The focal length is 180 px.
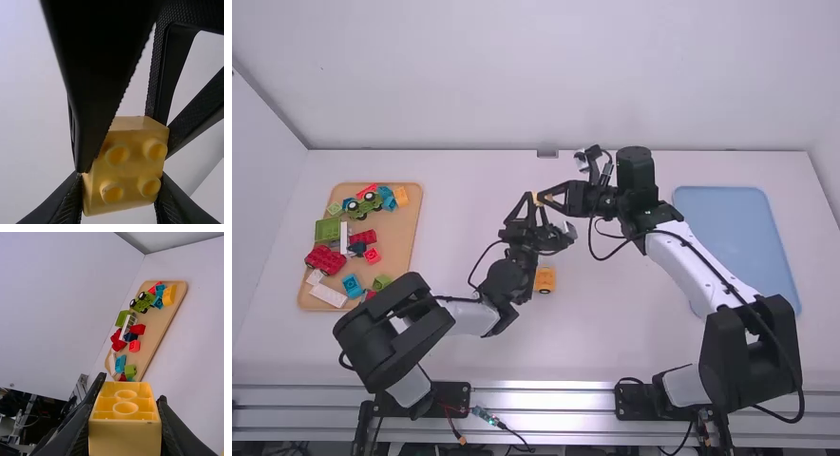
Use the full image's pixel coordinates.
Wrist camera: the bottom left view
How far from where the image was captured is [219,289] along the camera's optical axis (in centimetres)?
39.6

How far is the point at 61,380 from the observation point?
2.868 feet

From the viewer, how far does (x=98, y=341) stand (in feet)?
2.848

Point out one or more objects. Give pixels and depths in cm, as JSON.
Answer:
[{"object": "yellow block", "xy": [125, 437], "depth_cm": 7.5}]

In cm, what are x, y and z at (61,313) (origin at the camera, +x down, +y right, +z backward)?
(-12.6, -20.9, -78.4)

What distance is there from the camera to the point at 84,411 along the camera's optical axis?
8.2cm

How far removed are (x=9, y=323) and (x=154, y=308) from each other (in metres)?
0.555

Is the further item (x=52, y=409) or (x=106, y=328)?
(x=52, y=409)

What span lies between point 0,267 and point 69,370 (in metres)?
0.480

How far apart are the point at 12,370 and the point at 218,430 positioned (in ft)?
2.555

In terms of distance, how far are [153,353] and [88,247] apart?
1.684ft

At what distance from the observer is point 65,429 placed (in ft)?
0.221

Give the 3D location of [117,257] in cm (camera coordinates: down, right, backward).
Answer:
(-36.8, 2.4, -78.0)

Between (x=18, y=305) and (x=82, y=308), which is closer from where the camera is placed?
(x=18, y=305)

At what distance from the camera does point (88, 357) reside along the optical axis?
2.884ft

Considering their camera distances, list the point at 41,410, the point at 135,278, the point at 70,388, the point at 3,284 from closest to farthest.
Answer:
the point at 3,284 → the point at 135,278 → the point at 70,388 → the point at 41,410

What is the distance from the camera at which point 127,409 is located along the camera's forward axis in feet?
0.300

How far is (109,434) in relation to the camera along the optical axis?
0.250 ft
